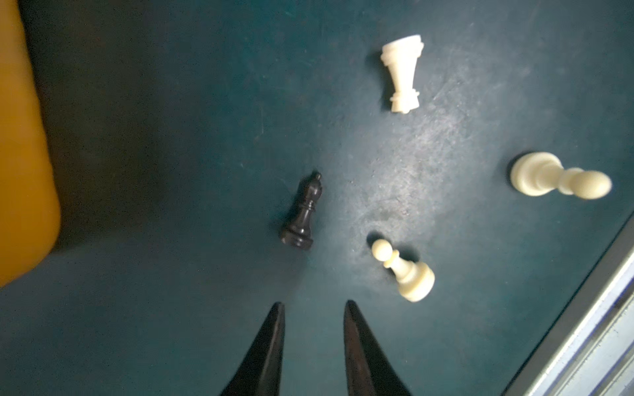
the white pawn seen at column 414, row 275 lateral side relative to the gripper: right
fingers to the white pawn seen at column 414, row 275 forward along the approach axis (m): 0.024
